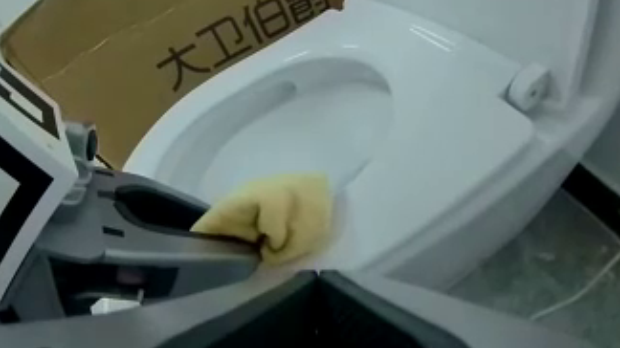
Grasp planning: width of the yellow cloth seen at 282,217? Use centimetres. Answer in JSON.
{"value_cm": 4.9}

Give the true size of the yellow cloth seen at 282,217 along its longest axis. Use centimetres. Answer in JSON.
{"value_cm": 8.2}

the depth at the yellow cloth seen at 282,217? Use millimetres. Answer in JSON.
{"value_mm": 166}

